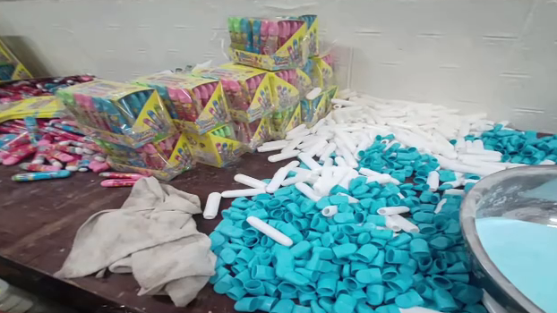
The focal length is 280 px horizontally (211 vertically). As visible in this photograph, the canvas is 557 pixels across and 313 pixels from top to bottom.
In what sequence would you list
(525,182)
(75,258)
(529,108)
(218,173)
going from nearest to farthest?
(525,182), (75,258), (218,173), (529,108)

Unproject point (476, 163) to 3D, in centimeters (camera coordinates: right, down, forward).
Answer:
(44.1, 2.0, 58.3)

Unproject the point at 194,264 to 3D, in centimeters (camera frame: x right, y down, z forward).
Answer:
(-11.1, 18.8, 35.4)

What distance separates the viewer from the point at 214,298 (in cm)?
34.1

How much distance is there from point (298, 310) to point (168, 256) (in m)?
0.20

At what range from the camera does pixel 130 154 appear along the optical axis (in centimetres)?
63.7

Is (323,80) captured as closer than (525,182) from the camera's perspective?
No

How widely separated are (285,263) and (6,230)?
517 millimetres

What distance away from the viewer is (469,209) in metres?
0.32

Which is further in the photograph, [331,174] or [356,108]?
[356,108]

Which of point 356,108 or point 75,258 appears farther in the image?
point 356,108

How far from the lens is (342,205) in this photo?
42.3cm

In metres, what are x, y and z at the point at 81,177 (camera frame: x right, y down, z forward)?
(-0.444, 0.072, 0.697)

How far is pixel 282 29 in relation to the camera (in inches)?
25.17

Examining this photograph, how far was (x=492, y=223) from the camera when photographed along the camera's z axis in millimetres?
377

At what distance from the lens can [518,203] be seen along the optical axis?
0.41 m

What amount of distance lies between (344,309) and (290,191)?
281 mm

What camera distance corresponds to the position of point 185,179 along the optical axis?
64.9 centimetres

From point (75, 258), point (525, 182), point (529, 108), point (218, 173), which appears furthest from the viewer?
point (529, 108)

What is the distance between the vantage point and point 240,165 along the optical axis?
68.6 centimetres

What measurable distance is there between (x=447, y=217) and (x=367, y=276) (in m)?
0.18

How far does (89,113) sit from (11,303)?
2.304 ft

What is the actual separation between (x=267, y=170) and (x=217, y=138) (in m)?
0.14
